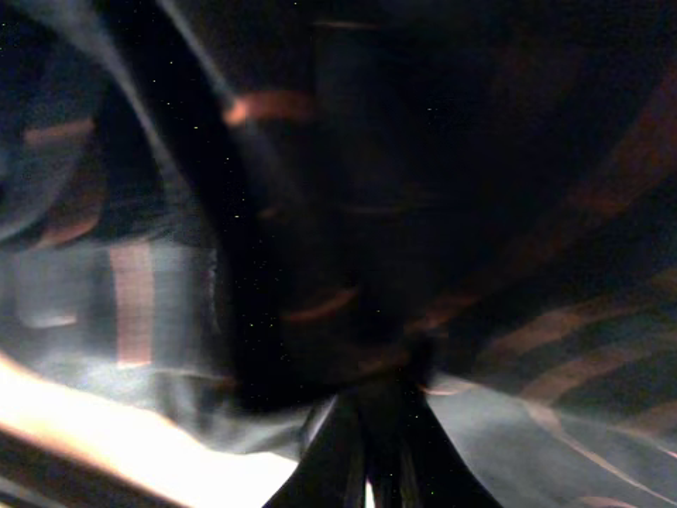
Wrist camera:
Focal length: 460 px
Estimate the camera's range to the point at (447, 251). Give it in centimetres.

approx. 8.1 centimeters

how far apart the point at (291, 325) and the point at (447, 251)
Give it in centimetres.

approx. 3.9 centimeters

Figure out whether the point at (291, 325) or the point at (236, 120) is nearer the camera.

the point at (236, 120)

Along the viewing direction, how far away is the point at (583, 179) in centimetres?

approx. 6.6 centimeters

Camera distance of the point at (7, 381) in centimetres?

approx. 20.9 centimeters

